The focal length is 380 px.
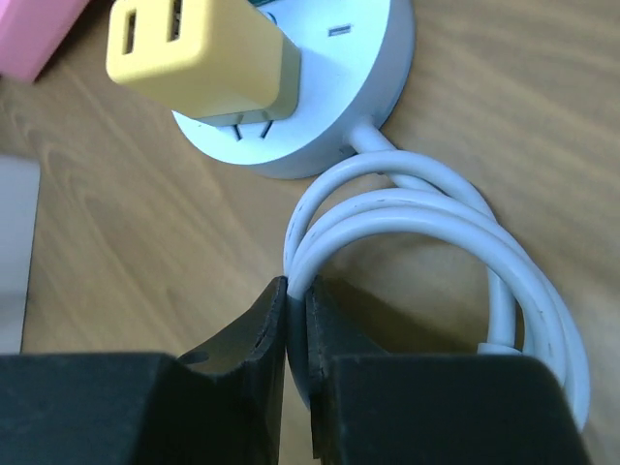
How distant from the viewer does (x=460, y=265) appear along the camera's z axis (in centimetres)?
12.6

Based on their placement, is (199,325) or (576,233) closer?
(576,233)

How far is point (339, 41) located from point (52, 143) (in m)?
0.231

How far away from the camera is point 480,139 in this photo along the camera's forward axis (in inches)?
4.93

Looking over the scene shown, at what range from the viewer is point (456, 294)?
126mm

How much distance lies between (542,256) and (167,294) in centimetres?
16.6

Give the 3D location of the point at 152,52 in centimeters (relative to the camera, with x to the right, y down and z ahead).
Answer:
(-4.2, -4.8, 10.1)

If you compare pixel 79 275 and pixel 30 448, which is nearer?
pixel 30 448

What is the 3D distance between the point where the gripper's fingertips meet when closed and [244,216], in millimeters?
44

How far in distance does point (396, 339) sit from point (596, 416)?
0.195 ft

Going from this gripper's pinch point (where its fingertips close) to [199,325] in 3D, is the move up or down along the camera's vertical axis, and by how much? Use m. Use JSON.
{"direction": "down", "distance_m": 0.024}

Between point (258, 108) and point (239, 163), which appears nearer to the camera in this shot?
point (258, 108)

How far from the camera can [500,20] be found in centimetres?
12.4

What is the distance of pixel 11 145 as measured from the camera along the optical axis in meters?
0.290

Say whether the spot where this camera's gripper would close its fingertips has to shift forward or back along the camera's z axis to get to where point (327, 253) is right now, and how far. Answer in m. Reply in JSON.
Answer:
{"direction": "back", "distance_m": 0.033}

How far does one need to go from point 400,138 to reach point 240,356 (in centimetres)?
9.8

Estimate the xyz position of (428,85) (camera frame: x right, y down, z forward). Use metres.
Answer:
(0.041, -0.053, 0.134)

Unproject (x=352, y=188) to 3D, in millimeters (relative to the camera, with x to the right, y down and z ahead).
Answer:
(15, -18, 148)

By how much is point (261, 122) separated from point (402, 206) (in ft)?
0.201

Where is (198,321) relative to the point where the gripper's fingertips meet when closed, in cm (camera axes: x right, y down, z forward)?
(-4.9, 2.2, 3.4)

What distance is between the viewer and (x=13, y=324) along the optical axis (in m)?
0.259

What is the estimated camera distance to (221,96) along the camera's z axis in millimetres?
112

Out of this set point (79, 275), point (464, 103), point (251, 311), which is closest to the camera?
point (251, 311)

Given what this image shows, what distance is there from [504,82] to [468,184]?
0.036 metres

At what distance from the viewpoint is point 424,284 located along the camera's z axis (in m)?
0.132

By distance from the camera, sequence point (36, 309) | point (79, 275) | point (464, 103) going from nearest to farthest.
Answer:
1. point (464, 103)
2. point (79, 275)
3. point (36, 309)

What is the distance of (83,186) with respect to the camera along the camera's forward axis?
0.781 feet
